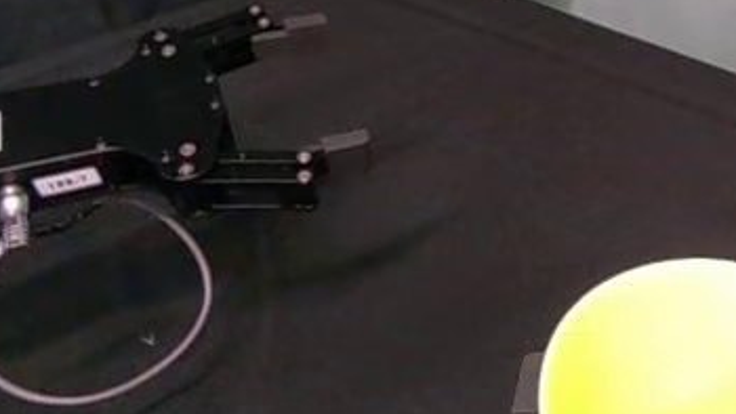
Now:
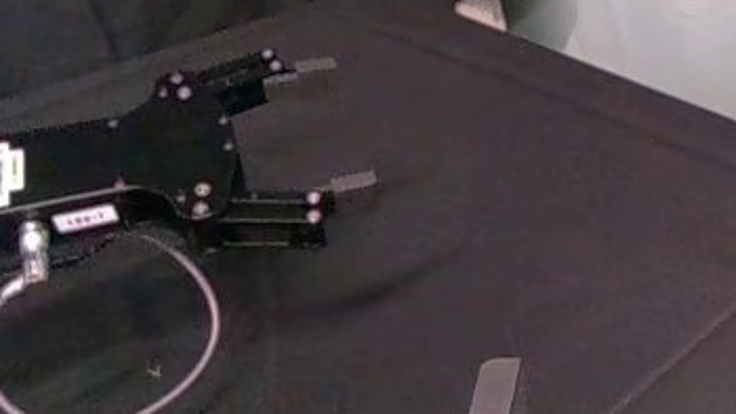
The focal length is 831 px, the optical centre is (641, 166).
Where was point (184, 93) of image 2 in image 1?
[168, 51]
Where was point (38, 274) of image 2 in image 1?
[19, 239]
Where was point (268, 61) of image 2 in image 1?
[255, 18]
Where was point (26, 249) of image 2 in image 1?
[5, 213]
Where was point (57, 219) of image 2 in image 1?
[38, 183]
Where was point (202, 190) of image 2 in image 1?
[188, 150]
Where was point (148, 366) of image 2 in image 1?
[141, 335]
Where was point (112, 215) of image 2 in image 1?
[95, 178]
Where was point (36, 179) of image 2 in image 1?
[14, 141]
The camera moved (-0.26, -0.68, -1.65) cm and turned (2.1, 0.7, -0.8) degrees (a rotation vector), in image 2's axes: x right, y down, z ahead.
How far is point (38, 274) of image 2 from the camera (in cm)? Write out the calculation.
Match in image 1: (19, 239)
Lens distortion: too large to triangulate
Estimated depth ≈ 30.3 cm
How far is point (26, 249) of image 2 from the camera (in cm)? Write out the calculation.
Match in image 1: (5, 213)
Lens distortion: too large to triangulate
Estimated depth ≈ 30.8 cm
